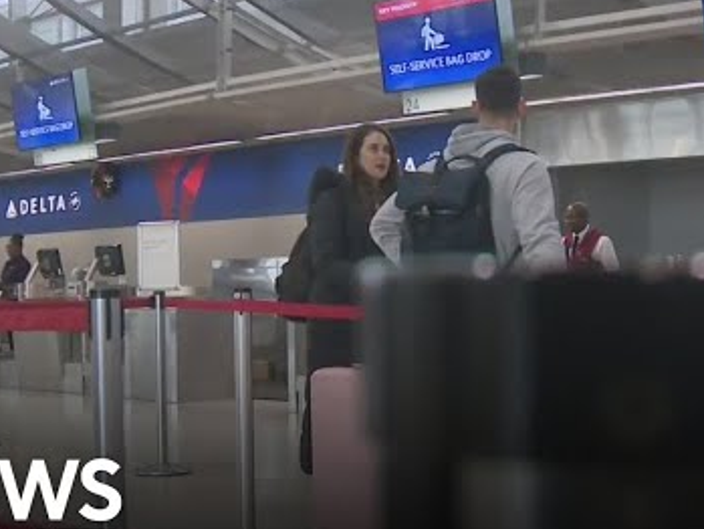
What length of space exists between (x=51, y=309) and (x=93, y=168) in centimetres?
1115

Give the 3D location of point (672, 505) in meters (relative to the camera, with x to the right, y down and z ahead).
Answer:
(0.34, 0.26, 1.25)

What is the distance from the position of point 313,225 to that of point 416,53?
4800 mm

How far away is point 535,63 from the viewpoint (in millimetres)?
8676

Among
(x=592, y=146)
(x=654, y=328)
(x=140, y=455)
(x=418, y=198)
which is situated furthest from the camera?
(x=592, y=146)

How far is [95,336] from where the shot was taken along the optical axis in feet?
10.9

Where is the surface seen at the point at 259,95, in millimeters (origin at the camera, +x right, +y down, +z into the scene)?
(-840, -1520, 10416)

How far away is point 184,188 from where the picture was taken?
1345 centimetres

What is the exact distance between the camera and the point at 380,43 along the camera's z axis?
9085mm

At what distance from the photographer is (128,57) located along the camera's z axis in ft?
38.9

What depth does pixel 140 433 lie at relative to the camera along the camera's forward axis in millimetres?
7245

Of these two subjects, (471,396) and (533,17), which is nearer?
(471,396)

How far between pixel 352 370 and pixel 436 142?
7.48 metres

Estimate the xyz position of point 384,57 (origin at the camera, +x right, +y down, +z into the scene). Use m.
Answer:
(0.24, -1.60, 9.05)

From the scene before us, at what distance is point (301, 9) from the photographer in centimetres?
1049

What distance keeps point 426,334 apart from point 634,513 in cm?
29

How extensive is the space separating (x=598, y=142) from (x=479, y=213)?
6579 mm

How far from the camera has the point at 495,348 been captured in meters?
1.25

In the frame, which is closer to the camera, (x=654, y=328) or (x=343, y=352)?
(x=654, y=328)

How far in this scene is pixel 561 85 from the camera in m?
9.54

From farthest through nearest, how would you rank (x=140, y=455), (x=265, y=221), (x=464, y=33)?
(x=265, y=221), (x=464, y=33), (x=140, y=455)

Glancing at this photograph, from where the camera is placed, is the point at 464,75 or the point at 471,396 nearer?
the point at 471,396

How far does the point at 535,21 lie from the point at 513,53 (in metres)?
0.75
